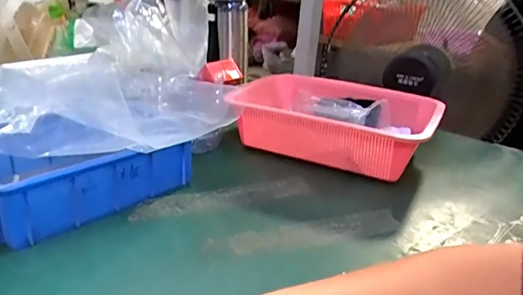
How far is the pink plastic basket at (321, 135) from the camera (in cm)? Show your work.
Opposite edges: (224, 99), (429, 140)
Physical size ≈ 32.2 cm
Size in pixels = √((429 - 224)² + (140 - 99)²) = 209 px
Focal length ≈ 450 px
Depth = focal length × physical size / size in pixels = 450 × 32.2 / 209 = 69.3 cm
